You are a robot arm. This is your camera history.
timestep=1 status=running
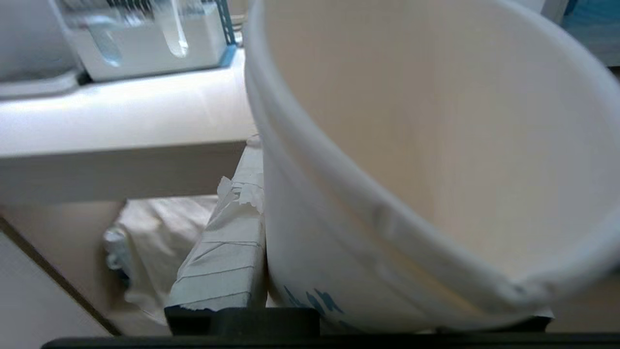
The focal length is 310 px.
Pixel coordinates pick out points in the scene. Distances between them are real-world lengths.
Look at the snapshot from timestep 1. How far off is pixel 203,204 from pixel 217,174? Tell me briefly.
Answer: Close to 335 millimetres.
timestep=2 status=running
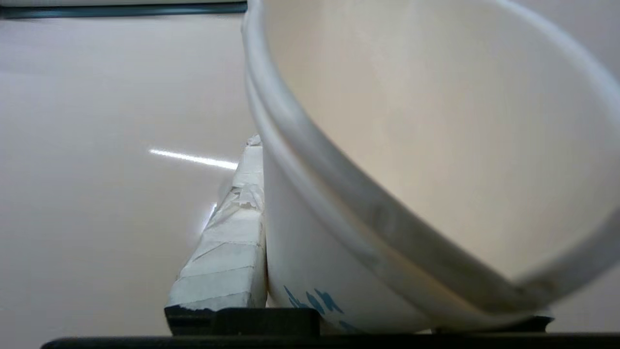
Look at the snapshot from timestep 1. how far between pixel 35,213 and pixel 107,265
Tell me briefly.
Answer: Estimated: 230 millimetres.
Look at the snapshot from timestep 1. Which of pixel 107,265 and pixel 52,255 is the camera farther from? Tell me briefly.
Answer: Pixel 107,265 sits farther back.
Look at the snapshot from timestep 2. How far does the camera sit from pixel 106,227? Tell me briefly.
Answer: 234 millimetres from the camera.
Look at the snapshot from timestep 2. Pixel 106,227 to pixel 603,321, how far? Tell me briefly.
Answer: I'd say 313 millimetres.
